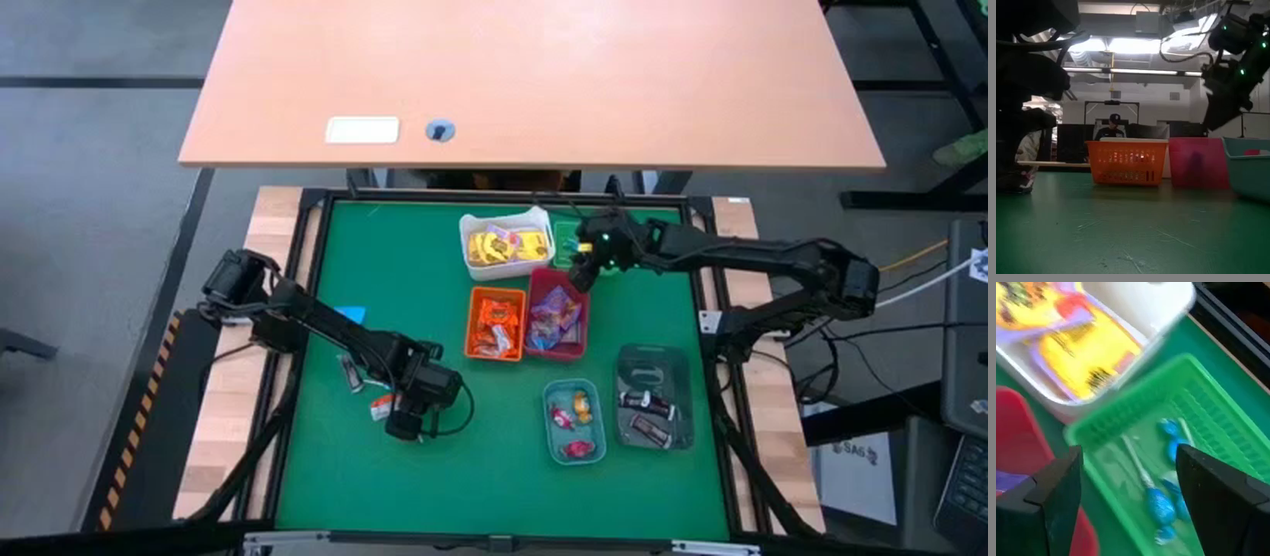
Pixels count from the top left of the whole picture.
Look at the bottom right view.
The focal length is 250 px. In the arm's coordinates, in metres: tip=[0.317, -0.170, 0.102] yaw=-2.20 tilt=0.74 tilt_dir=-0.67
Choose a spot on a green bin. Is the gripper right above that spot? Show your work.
Green bin: at (1220, 426)
Going straight down, the gripper lands at: (1113, 486)
Error right in the image ≈ 0.081 m
Error up in the image ≈ 0.042 m
Image right, in the arm's axes = (cos(yaw), sin(yaw)) = (cos(-2.20), sin(-2.20)) = (-0.589, -0.808)
Image up, in the arm's axes = (-sin(yaw), cos(yaw)) = (0.808, -0.589)
Move = error right * image right + error up * image up = 0.081 * (-0.589, -0.808) + 0.042 * (0.808, -0.589) = (-0.014, -0.090) m
Target = tip + move = (0.317, -0.170) + (-0.014, -0.090) = (0.303, -0.260) m
Distance to move = sqrt((-0.014)^2 + (-0.090)^2) = 0.091 m
Lined up (within 0.02 m)? 0.091 >= 0.02, so no
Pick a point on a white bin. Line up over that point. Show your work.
White bin: at (1166, 305)
Going straight down, the gripper lands at: (1113, 486)
Error right in the image ≈ 0.040 m
Error up in the image ≈ 0.133 m
Image right, in the arm's axes = (cos(yaw), sin(yaw)) = (cos(-2.20), sin(-2.20)) = (-0.589, -0.808)
Image up, in the arm's axes = (-sin(yaw), cos(yaw)) = (0.808, -0.589)
Move = error right * image right + error up * image up = 0.040 * (-0.589, -0.808) + 0.133 * (0.808, -0.589) = (0.084, -0.111) m
Target = tip + move = (0.317, -0.170) + (0.084, -0.111) = (0.401, -0.281) m
Distance to move = sqrt(0.084^2 + (-0.111)^2) = 0.139 m
Lined up before the move (within 0.02 m)? 0.139 >= 0.02, so no
